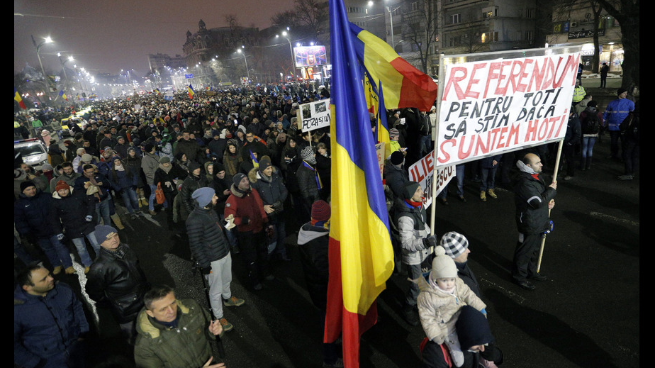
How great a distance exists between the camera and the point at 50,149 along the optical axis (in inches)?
439

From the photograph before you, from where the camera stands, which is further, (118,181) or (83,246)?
(118,181)

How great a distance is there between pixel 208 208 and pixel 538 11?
5925 cm

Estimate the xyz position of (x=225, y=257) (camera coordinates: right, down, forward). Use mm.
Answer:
(-1437, 1030, 4657)

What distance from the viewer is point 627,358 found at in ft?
12.1

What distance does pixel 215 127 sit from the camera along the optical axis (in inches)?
561

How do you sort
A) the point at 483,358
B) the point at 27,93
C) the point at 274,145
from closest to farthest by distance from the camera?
the point at 483,358
the point at 274,145
the point at 27,93

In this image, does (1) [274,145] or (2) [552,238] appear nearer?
(2) [552,238]

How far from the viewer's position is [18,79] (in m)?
66.3

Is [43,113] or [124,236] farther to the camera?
[43,113]

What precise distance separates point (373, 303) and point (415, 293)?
1.22m

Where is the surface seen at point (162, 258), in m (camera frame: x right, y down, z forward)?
(-3.52, 1.59, 7.04)

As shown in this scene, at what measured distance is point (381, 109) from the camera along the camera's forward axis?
4737 millimetres

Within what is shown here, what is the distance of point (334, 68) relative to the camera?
10.0 ft

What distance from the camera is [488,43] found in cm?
4582

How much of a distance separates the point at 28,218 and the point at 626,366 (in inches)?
356

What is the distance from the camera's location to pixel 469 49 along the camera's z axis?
46915 millimetres

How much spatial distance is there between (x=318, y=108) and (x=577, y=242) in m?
6.70

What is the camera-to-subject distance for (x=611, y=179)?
27.7ft

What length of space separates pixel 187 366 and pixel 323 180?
538 centimetres

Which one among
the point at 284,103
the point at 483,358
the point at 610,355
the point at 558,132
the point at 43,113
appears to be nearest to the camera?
the point at 483,358

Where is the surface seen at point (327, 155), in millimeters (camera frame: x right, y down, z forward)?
(8, -675, 7821)

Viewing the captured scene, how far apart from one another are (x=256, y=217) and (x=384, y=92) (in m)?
2.77
